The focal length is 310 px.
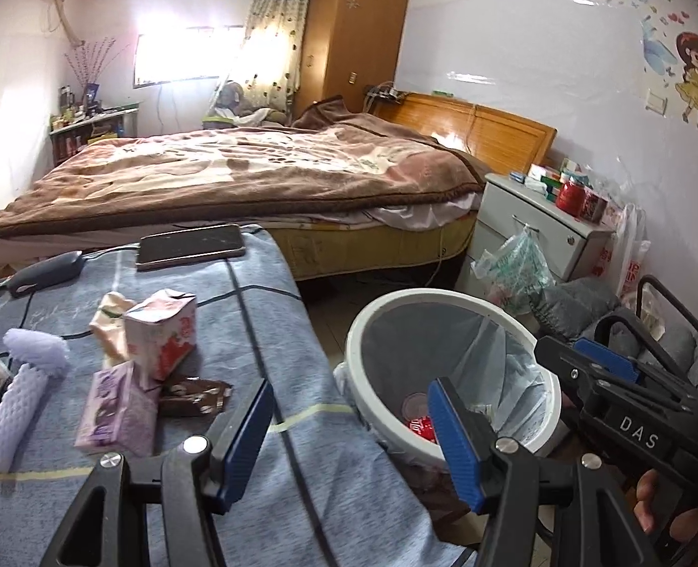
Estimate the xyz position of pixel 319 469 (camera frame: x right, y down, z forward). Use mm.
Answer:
(-20, 126, 183)

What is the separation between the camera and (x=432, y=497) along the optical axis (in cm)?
22.9

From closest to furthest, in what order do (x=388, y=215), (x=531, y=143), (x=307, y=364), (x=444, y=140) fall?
(x=307, y=364)
(x=388, y=215)
(x=531, y=143)
(x=444, y=140)

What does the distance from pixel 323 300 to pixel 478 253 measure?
22.45 inches

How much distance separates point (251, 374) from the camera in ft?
0.81

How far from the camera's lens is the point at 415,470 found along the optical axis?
21.4 centimetres

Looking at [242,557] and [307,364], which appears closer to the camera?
[242,557]

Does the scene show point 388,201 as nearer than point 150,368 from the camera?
No

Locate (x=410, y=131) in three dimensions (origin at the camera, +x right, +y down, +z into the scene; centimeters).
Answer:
(32.0, -80.4, 147.5)

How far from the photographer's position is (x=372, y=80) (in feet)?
6.32

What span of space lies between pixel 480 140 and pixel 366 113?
966 millimetres

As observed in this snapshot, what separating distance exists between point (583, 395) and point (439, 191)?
0.94 metres

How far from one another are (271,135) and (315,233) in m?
1.12

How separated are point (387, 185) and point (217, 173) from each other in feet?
1.79

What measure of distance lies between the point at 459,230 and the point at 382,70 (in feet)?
5.51

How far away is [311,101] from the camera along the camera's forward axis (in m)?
2.08

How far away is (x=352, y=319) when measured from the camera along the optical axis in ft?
3.54

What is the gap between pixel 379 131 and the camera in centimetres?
158.6

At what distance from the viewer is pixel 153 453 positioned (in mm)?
169

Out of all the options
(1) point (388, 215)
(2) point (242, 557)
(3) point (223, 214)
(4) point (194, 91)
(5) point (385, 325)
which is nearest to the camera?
(2) point (242, 557)

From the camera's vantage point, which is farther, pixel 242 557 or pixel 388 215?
pixel 388 215

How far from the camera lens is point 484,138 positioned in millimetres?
1274

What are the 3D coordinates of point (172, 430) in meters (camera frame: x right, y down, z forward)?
(-0.135, 0.109, 0.189)
